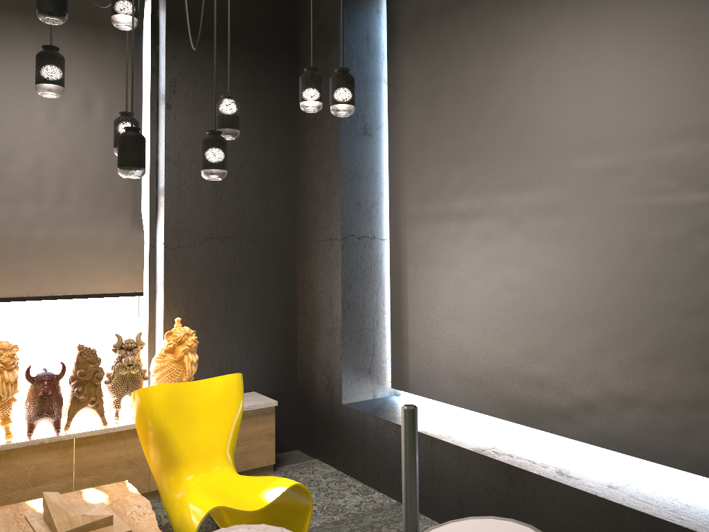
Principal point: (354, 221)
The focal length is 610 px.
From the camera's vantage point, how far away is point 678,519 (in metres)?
2.50

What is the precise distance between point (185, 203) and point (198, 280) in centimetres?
59

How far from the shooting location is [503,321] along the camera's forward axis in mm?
3799

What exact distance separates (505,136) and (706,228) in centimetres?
134

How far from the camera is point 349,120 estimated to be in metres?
4.66

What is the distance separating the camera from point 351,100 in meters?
2.98

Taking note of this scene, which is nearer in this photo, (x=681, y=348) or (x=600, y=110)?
(x=681, y=348)

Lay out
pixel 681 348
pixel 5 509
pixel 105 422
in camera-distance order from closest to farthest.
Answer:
pixel 681 348
pixel 5 509
pixel 105 422

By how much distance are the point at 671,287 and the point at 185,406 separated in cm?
263

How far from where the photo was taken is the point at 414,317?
4506 millimetres

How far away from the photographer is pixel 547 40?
3.57 metres

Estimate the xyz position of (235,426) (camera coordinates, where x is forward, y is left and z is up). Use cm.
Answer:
(357, 70, -119)

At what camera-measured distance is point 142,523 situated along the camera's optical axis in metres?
2.96

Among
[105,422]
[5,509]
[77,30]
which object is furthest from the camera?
[77,30]

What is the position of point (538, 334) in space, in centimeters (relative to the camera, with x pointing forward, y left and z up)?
(357, -107, -66)

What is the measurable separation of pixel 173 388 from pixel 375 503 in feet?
4.99

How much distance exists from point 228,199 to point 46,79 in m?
2.11

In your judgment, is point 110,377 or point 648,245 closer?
point 648,245

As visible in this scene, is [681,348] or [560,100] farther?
[560,100]

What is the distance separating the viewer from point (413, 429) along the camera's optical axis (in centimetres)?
71

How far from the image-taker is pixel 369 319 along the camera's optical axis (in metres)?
4.67

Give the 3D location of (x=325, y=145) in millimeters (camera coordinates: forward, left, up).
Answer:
(4782, 230, 591)

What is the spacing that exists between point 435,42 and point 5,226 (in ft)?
10.6
